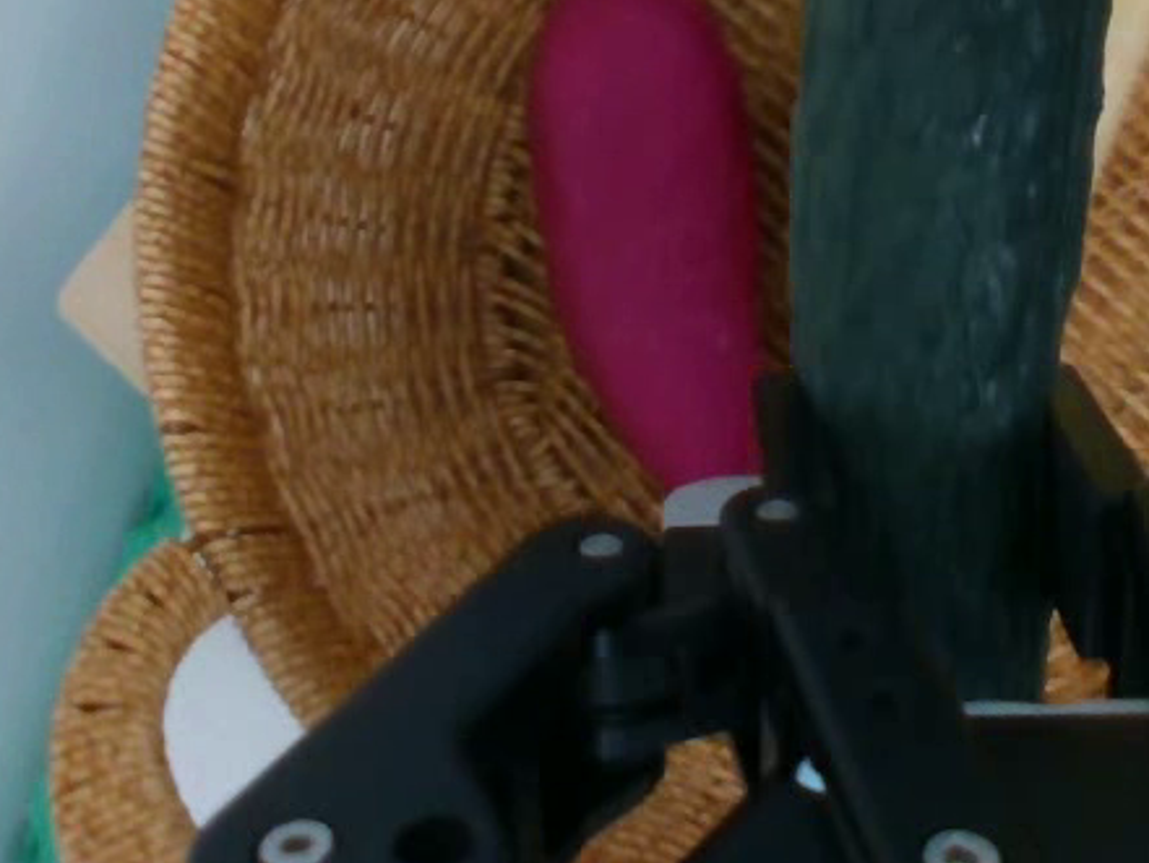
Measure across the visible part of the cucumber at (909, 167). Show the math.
Actual size ≈ 3.3 cm
Opposite edges: (794, 161), (1093, 178)
Size in pixels = √((1093 - 794)² + (178 - 161)²) = 299 px
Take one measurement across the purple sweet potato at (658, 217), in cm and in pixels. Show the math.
Actual size ≈ 4.5 cm
Opposite edges: (536, 226), (757, 210)
Size in pixels = √((757 - 536)² + (226 - 210)²) = 222 px
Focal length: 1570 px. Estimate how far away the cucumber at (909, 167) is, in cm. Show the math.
Depth = focal length · actual size / size in pixels = 1570 · 3.3 / 299 = 17.3 cm
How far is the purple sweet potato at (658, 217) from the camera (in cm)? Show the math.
Depth = focal length · actual size / size in pixels = 1570 · 4.5 / 222 = 31.8 cm
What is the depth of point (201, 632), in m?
0.285
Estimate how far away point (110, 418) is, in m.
0.527
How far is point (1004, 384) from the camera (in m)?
0.173
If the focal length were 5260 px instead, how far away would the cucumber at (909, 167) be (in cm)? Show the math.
Depth = focal length · actual size / size in pixels = 5260 · 3.3 / 299 = 58.1 cm
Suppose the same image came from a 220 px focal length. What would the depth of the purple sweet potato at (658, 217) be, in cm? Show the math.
Depth = focal length · actual size / size in pixels = 220 · 4.5 / 222 = 4.5 cm
